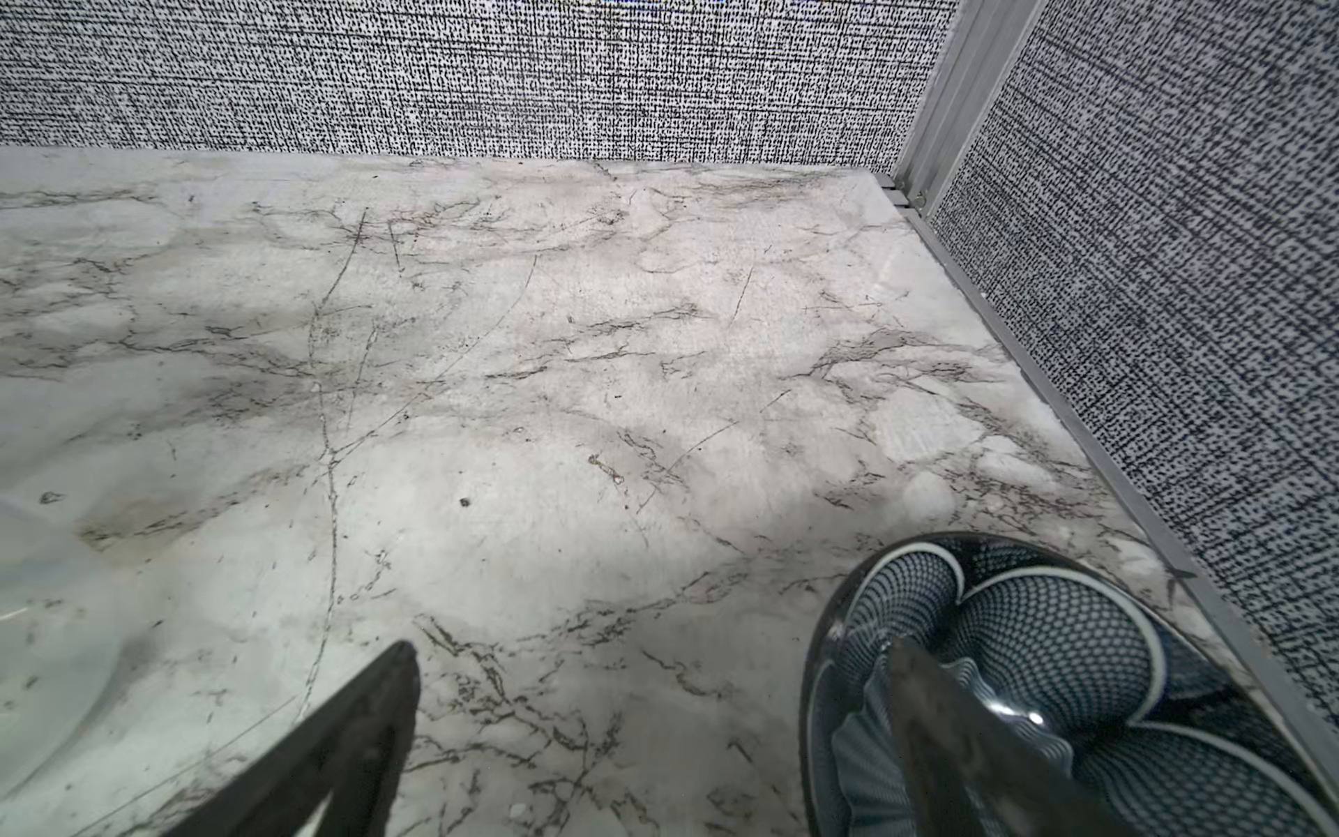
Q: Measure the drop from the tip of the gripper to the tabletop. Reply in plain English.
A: The drop is 0.065 meters.
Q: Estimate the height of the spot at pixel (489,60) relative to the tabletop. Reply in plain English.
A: Its height is 0.068 meters.
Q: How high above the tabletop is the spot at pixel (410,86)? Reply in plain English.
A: It's 0.051 meters up.
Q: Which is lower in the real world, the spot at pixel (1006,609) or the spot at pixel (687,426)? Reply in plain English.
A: The spot at pixel (687,426) is lower.
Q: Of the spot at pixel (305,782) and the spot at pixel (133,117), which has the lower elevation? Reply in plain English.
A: It's the spot at pixel (133,117).
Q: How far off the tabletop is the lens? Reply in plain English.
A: The camera is at 0.170 meters.
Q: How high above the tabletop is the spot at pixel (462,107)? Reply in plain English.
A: Its height is 0.040 meters.
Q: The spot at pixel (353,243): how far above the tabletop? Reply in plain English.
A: It's 0.000 meters up.
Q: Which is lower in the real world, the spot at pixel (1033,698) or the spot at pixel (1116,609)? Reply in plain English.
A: It's the spot at pixel (1033,698).
